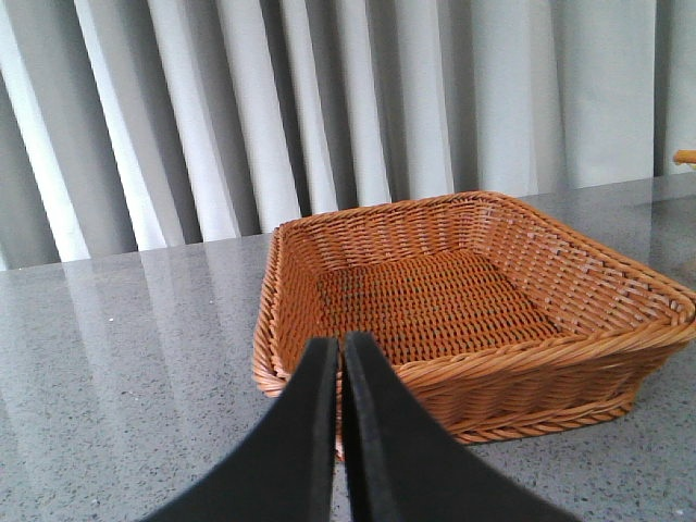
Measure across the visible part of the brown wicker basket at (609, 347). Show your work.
True span ~ 27.3 cm
Edges: (266, 266), (664, 362)
Apparent span = sqrt((664 - 266)**2 + (362 - 266)**2) = 409 px
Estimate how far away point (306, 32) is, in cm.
68.1
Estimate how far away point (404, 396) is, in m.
0.085
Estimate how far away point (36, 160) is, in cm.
70.8
